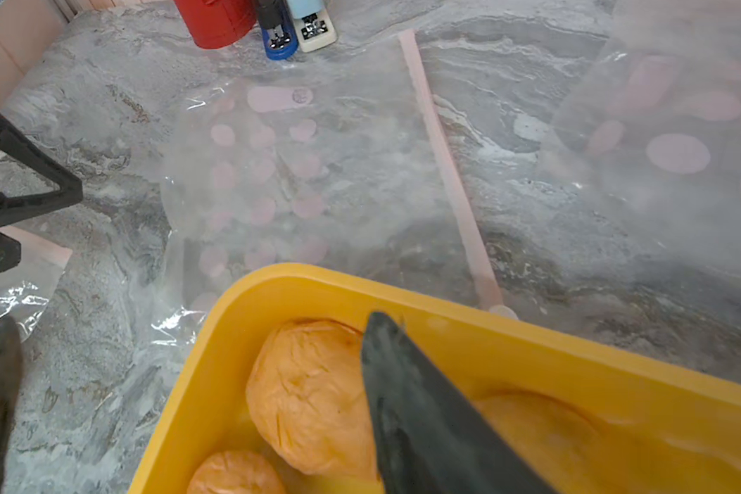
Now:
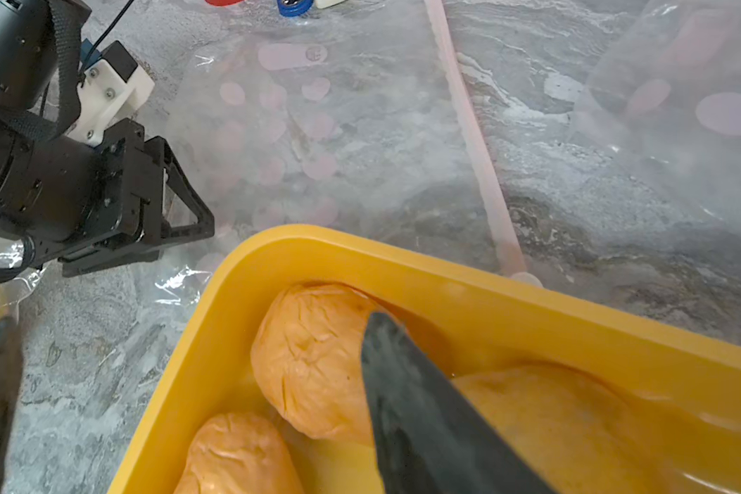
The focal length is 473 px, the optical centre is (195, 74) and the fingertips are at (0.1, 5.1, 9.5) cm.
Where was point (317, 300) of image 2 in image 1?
[308, 336]
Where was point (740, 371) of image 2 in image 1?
[698, 395]
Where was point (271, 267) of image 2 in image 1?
[264, 305]
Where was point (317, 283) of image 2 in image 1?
[308, 320]
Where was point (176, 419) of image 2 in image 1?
[175, 457]
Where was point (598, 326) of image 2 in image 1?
[570, 356]
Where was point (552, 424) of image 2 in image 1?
[526, 447]
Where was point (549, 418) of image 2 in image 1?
[524, 441]
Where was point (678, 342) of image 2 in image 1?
[642, 369]
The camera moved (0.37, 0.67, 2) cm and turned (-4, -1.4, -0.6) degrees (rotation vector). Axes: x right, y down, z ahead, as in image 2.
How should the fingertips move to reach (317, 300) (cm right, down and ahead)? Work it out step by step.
Match in image 1: (308, 336)
Lens distortion: small
Corrected for the turn = (308, 336) rotated by (4, 1.4, 0.6) degrees = (314, 297)
Disparity in x = 314 - 317 = -3 px, too small to triangulate
Depth: about 24.8 cm
Right of the camera: about 6.5 cm
Down from the camera: about 11.1 cm
From the fingertips = (right, down, depth) - fingertips = (6.5, 11.1, 24.8) - (0.1, 5.1, 9.5) = (6.4, 6.0, 15.3) cm
Would the fingertips close on that exact spot? no
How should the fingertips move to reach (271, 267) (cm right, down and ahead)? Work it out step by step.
Match in image 1: (264, 305)
Lens distortion: small
Corrected for the turn = (264, 305) rotated by (4, 1.4, 0.6) degrees = (271, 267)
Disparity in x = 271 - 271 = 0 px, too small to triangulate
Depth: about 26.9 cm
Right of the camera: about 4.3 cm
Down from the camera: about 10.3 cm
From the fingertips = (right, down, depth) - fingertips = (4.3, 10.3, 26.9) - (0.1, 5.1, 9.5) = (4.2, 5.2, 17.4) cm
Would the fingertips close on that exact spot? no
